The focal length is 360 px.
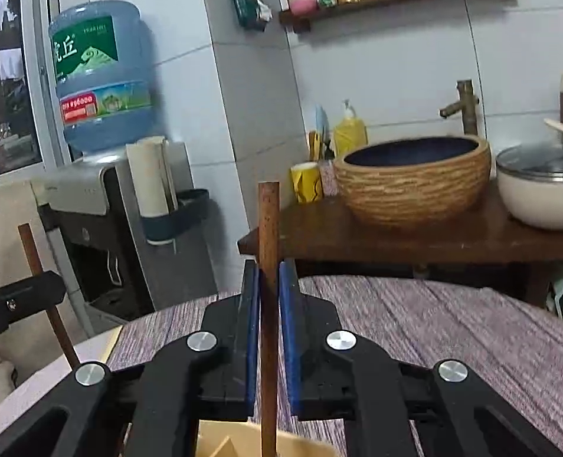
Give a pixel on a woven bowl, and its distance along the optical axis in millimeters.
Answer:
(411, 177), 654 millimeters

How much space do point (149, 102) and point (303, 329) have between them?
90.7cm

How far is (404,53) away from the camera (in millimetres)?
927

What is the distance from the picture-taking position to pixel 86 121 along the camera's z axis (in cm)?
74.7

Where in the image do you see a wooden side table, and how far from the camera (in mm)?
[432,239], 670 mm

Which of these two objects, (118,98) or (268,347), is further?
(118,98)

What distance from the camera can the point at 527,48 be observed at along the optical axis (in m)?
0.75

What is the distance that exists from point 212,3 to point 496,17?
0.78 m

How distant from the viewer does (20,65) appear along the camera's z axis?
0.82 meters

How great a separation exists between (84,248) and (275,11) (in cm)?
92.0

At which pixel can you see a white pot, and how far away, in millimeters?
(556,186), 492 millimeters

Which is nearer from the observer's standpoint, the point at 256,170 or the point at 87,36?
the point at 87,36

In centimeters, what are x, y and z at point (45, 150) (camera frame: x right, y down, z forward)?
(-70.1, -21.2, 89.8)

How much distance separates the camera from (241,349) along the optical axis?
3.20 inches

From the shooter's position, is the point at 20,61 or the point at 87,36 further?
the point at 20,61

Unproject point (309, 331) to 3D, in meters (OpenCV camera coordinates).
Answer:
(0.007, 0.026, 0.090)

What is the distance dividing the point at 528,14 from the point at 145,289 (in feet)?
4.15

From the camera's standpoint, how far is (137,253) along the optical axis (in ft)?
2.65

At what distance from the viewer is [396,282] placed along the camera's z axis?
1.828 ft

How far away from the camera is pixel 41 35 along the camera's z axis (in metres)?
0.81
